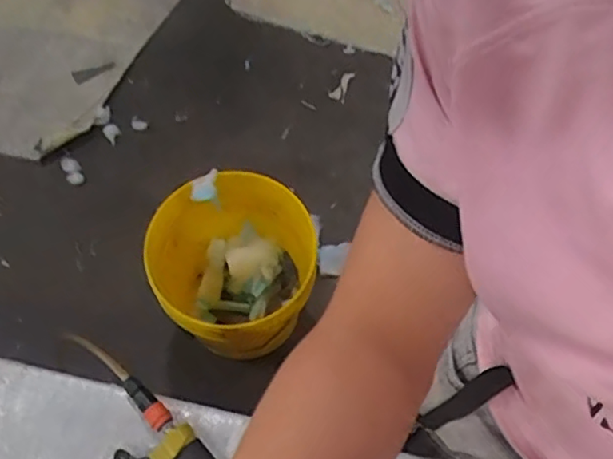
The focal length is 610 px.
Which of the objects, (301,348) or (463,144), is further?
(301,348)

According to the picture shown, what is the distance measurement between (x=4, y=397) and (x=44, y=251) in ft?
2.504

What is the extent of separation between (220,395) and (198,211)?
57.7 cm

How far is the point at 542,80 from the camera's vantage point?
0.757ft

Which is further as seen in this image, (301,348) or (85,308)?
(85,308)

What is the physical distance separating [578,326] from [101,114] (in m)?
1.662

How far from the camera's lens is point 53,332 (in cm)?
158.5

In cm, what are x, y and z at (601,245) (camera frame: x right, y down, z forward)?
(11.0, 0.6, 22.8)

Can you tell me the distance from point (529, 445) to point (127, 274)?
1294 mm

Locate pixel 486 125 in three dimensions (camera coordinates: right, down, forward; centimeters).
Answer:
(7.3, -4.2, 24.8)

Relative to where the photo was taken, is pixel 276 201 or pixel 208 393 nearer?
pixel 276 201

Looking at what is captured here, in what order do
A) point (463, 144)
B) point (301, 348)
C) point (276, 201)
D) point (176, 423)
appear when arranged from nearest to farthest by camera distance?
point (463, 144) < point (301, 348) < point (176, 423) < point (276, 201)

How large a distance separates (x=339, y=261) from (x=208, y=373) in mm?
469

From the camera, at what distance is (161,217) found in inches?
47.57

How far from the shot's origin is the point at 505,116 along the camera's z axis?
243 mm

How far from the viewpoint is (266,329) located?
44.39 inches

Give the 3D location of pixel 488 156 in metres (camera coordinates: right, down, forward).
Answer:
(0.075, -0.030, 0.252)

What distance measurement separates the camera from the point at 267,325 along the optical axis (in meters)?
1.113

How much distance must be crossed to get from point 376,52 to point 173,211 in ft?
3.245

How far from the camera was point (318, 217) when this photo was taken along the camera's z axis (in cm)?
154.5

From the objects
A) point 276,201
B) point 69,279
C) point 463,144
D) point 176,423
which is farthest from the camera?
point 69,279

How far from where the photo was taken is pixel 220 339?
3.673ft

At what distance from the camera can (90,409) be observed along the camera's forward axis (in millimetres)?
778
